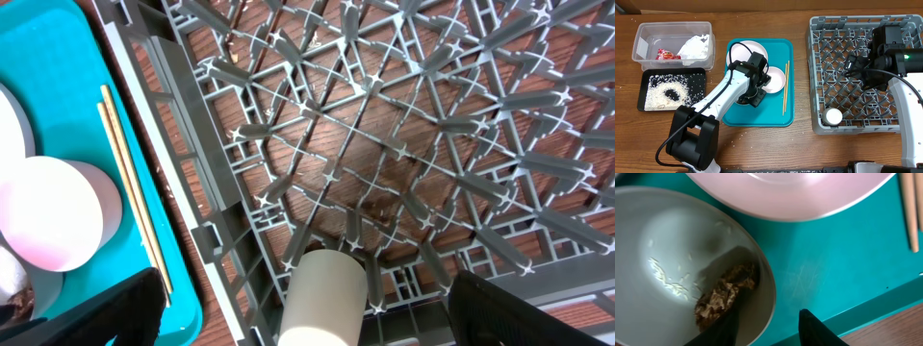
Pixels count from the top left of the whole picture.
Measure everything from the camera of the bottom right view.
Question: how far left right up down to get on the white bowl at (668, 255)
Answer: left 3.2 in, up 0.8 in

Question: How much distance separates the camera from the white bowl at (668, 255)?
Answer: 4.9 in

